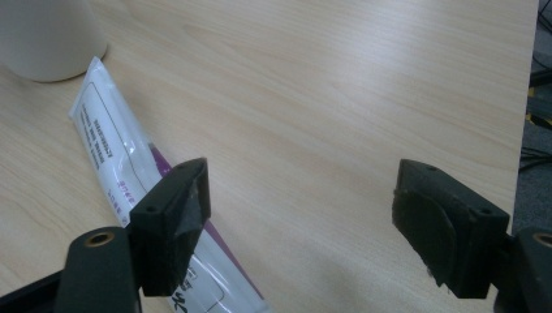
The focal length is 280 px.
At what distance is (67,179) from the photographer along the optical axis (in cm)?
16.6

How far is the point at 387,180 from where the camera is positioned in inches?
6.64

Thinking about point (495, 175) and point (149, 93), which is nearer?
point (495, 175)

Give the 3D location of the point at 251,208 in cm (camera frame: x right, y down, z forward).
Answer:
(-1.3, 2.9, 15.8)

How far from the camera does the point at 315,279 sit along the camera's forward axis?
0.453 ft

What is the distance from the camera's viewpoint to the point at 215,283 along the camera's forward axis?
11.0cm

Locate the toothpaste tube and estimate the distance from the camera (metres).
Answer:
(117, 150), 0.140 metres

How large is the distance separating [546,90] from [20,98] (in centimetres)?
149.0

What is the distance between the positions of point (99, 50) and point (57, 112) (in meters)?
0.058

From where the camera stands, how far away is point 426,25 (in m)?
0.258

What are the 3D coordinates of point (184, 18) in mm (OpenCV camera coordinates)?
(-85, -127, 261)

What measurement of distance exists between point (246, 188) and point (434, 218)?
0.106 m

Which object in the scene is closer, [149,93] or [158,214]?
[158,214]

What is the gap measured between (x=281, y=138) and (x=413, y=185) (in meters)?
0.106

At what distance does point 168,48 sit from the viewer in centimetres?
23.6

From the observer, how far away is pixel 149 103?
0.662 ft

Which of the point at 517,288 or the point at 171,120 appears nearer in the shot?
the point at 517,288

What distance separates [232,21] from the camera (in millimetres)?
259
